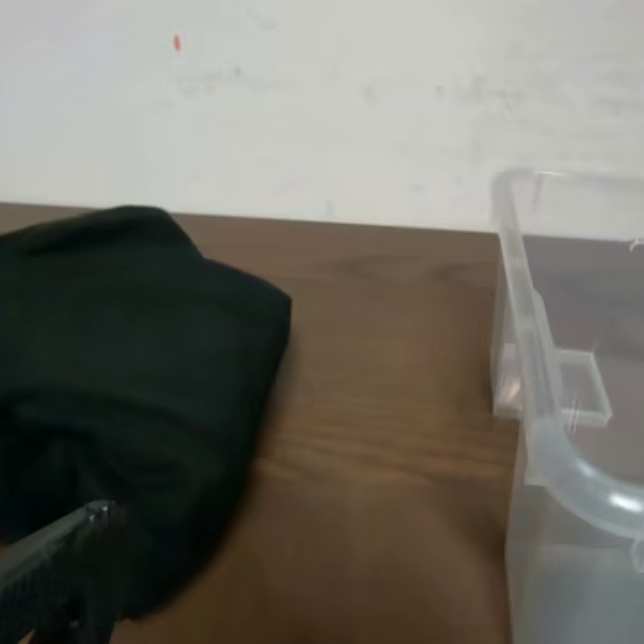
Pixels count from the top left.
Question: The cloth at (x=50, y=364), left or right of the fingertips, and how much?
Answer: 6.4 in left

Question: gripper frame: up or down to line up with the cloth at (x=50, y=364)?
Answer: down

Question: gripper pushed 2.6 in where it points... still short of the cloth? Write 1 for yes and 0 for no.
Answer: 1

